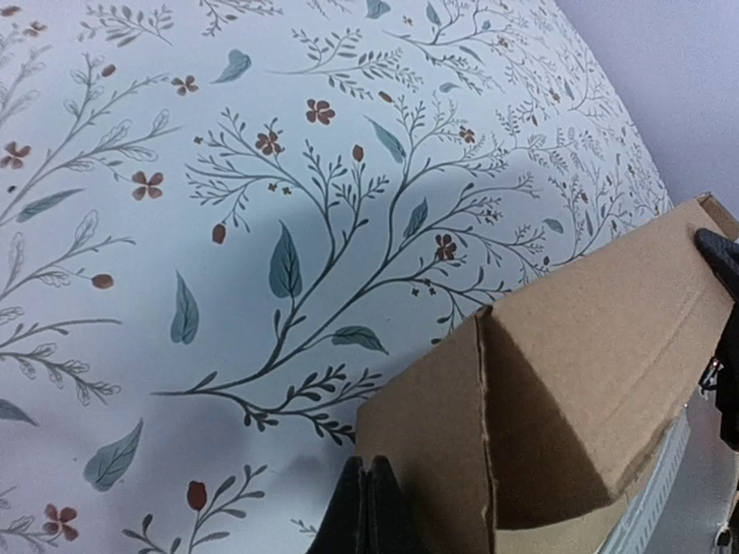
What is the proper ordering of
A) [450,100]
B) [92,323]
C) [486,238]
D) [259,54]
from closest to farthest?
[92,323] → [259,54] → [486,238] → [450,100]

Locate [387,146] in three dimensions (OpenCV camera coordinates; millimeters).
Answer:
(11, -67, 204)

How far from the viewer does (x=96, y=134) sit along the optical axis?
5.13 inches

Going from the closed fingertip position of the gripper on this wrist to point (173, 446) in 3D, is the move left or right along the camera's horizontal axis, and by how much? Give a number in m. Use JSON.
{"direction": "left", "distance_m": 0.069}

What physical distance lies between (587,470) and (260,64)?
0.210 meters

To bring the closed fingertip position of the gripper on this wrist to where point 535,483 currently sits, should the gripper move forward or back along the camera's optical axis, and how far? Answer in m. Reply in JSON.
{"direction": "back", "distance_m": 0.020}

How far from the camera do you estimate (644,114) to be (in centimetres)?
48.7

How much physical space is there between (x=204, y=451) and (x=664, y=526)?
457 millimetres

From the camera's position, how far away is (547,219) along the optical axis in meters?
0.264

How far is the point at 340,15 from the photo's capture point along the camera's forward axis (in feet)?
0.712

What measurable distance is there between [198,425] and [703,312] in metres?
0.179

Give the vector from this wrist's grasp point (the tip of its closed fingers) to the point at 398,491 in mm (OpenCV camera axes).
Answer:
(7, -6, -18)

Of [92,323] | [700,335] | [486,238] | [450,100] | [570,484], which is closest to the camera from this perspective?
[570,484]

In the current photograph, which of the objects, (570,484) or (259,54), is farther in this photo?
(259,54)

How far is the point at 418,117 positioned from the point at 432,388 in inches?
6.99

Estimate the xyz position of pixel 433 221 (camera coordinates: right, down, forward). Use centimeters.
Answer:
(3.6, -2.7, 20.6)

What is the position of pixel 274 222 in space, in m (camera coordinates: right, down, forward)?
(-0.038, -0.021, 0.161)

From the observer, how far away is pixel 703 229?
126 millimetres

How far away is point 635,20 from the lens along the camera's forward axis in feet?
1.435

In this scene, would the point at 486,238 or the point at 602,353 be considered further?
the point at 486,238

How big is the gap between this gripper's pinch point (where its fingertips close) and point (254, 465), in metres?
0.061

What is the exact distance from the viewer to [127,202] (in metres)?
0.132

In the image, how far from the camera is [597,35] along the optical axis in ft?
1.602

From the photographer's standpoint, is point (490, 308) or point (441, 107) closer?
point (490, 308)

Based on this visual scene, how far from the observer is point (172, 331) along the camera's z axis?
13.0cm

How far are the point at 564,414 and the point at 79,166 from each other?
0.580 feet

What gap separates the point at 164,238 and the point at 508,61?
32.3cm
